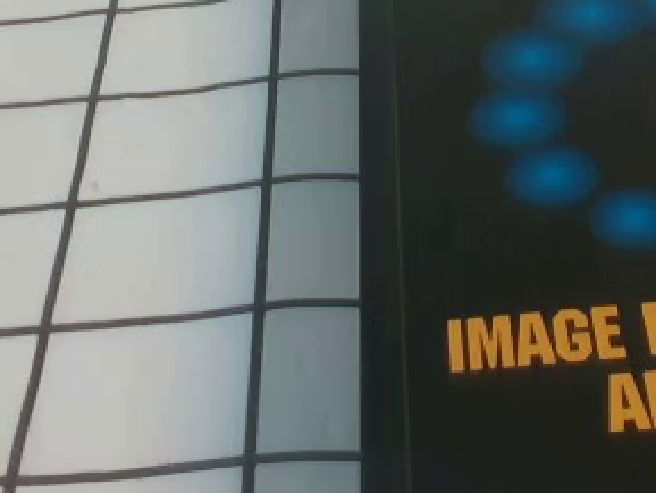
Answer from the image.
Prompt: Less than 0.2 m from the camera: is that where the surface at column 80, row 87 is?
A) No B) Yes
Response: A

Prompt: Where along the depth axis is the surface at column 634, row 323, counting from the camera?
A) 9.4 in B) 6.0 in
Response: A

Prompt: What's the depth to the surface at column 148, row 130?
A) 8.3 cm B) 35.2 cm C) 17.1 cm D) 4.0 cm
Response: B

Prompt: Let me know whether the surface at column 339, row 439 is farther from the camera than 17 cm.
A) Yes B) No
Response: A

